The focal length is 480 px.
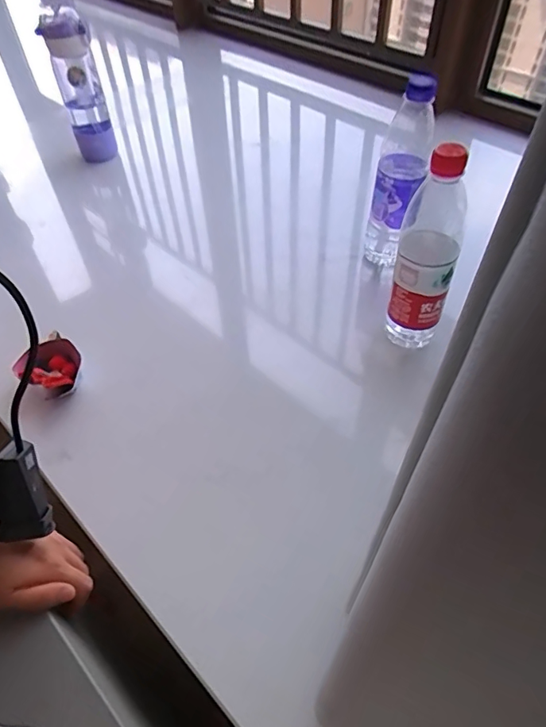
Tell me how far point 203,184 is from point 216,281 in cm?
42.4

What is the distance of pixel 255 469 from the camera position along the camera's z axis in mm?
2336

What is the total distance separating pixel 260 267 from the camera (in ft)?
6.061

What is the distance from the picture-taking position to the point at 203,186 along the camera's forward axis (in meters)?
1.776

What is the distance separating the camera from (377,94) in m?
1.047

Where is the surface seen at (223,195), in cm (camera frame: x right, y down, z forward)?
(-17.2, -58.7, 174.2)

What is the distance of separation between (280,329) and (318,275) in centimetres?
37.9

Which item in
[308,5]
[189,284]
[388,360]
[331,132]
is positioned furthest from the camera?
[189,284]

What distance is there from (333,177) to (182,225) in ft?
2.923

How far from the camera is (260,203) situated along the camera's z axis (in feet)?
5.389

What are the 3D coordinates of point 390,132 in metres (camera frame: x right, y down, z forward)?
(0.257, -0.497, 1.075)

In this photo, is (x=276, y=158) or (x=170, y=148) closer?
(x=276, y=158)

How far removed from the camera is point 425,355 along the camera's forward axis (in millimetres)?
1590

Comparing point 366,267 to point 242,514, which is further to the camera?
point 242,514

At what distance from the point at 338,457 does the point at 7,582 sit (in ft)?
5.953

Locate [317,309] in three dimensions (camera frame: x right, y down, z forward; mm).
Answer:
(162, -191, 1741)

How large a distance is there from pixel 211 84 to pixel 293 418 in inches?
54.63

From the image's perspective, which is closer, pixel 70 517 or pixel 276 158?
pixel 70 517

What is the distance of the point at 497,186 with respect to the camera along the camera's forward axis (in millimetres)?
1063

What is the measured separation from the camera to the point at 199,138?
64.38 inches

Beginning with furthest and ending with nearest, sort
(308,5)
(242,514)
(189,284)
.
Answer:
(189,284)
(242,514)
(308,5)

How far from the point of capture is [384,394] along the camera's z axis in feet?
5.890

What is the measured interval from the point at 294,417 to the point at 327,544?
614mm
